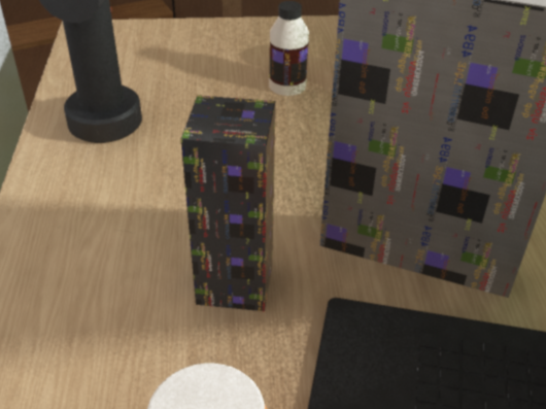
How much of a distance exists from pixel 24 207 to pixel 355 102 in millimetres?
401

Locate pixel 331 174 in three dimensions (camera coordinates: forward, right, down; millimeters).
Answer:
(662, 56, -29)

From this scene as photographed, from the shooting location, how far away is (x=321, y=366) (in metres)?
0.60

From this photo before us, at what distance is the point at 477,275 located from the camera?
2.208 ft

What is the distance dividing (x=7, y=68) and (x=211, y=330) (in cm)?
71.0

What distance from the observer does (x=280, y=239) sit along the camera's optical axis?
2.413 ft

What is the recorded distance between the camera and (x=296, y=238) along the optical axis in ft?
2.42

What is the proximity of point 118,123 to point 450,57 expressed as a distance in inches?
17.77

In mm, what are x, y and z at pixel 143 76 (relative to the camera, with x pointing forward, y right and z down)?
(986, -186, -184)

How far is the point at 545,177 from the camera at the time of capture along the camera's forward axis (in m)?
0.58

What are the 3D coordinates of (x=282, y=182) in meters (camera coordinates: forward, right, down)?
(0.808, 0.012, -0.026)

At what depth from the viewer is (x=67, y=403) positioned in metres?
0.58

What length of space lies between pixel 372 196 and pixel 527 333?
7.45 inches

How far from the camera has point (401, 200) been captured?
650 mm

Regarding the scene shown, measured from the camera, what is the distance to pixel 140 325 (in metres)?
0.65

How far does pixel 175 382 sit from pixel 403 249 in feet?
0.98

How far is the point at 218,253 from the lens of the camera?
2.014ft
